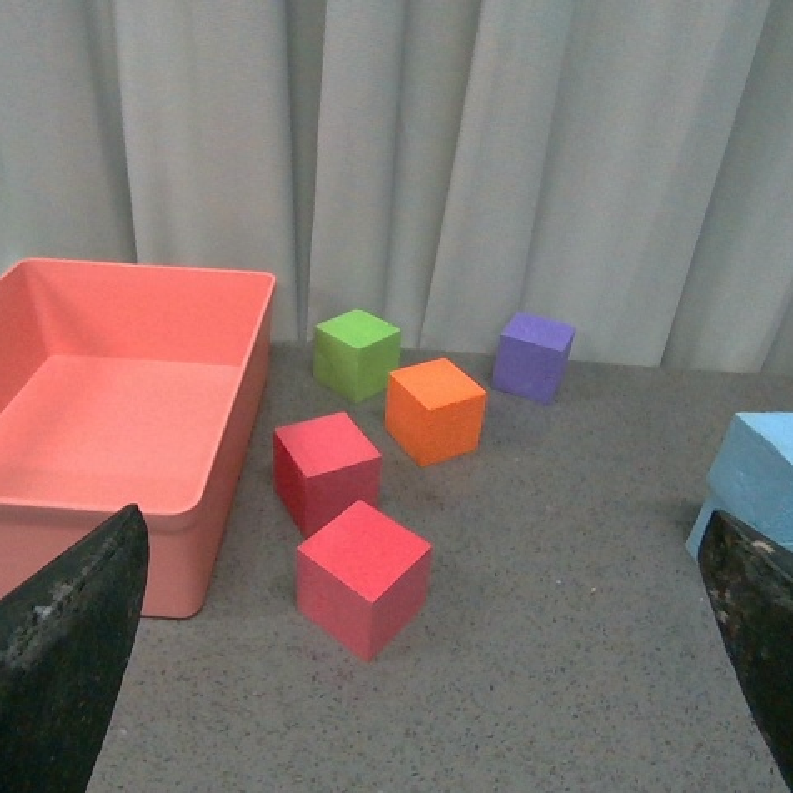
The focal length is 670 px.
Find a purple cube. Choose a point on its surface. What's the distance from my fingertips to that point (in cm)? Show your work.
Where the fingertips would meet: pixel (422, 530), depth ≈ 10.2 cm
Purple cube: pixel (535, 342), depth ≈ 63.0 cm
Ahead = object depth - fingertip depth = 63.0 - 10.2 = 52.8 cm
Right of the fingertips ≈ 16.1 cm
Down from the fingertips ≈ -8.2 cm
Total distance = sqrt(ahead^2 + right^2 + down^2) = sqrt(52.8^2 + 16.1^2 + (-8.2)^2) = 55.8 cm
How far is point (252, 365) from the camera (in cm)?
52.7
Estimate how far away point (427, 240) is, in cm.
67.9
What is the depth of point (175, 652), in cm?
40.0
